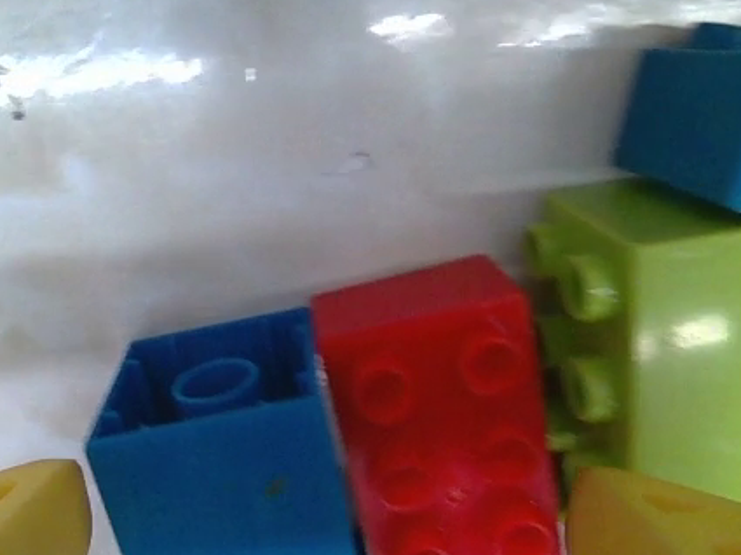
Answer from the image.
<question>From the camera's view, is the claim 'the red brick at (448, 435) is not right of the lime brick at (666, 330)' mistaken?
A) yes B) no</question>
<answer>B</answer>
<question>If you covered the left half of this photo with your hand, would most of the blue brick at (239, 507) still be visible?
A) yes B) no</question>
<answer>B</answer>
<question>To retreat from the lime brick at (666, 330), should a gripper at the image's centre head right or left in the picture?
A) left B) right</question>
<answer>A</answer>
<question>Rotate this picture by 180°. Which side is the blue brick at (239, 507) on relative to the red brick at (448, 435), right or left?
A) left B) right</question>
<answer>B</answer>
